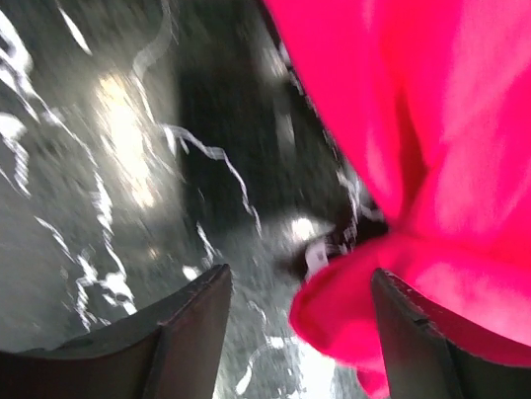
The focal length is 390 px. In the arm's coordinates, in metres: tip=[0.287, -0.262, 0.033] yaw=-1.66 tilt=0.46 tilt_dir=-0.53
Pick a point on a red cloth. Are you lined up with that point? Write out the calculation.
Red cloth: pixel (468, 100)
Spot straight below the gripper: (291, 250)
Error right in the picture ~ 0.056 m
Error up in the picture ~ 0.066 m
Picture right, in the arm's axes = (cos(yaw), sin(yaw)) = (cos(-1.66), sin(-1.66)) = (-0.089, -0.996)
Picture up, in the arm's axes = (-sin(yaw), cos(yaw)) = (0.996, -0.089)
Move = error right * picture right + error up * picture up = 0.056 * (-0.089, -0.996) + 0.066 * (0.996, -0.089) = (0.061, -0.062) m
Goal = tip + move = (0.287, -0.262) + (0.061, -0.062) = (0.348, -0.324) m
Distance to move = sqrt(0.061**2 + (-0.062)**2) = 0.087 m
Lined up (within 0.02 m)? 0.087 >= 0.02, so no
